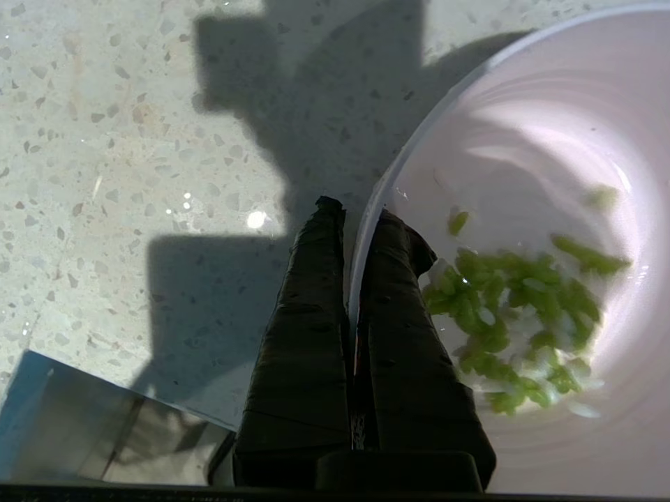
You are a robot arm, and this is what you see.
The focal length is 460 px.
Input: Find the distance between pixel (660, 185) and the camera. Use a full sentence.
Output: In this image, the depth of pixel (660, 185) is roughly 148 mm.
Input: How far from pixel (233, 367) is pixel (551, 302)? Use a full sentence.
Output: The estimated distance from pixel (233, 367) to pixel (551, 302) is 105 mm.
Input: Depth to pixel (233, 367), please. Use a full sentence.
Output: Relative to the camera, pixel (233, 367) sits at a depth of 147 mm.
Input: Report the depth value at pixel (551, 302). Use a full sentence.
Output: Measured from the camera, pixel (551, 302) is 152 mm away.
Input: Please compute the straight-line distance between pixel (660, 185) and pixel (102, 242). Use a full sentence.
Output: Pixel (660, 185) and pixel (102, 242) are 173 mm apart.
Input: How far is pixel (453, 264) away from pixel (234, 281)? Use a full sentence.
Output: The estimated distance from pixel (234, 281) to pixel (453, 264) is 71 mm.
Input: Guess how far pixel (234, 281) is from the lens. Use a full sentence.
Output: Measured from the camera, pixel (234, 281) is 143 mm away.
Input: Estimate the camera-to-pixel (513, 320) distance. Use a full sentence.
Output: From the lens, pixel (513, 320) is about 152 mm away.
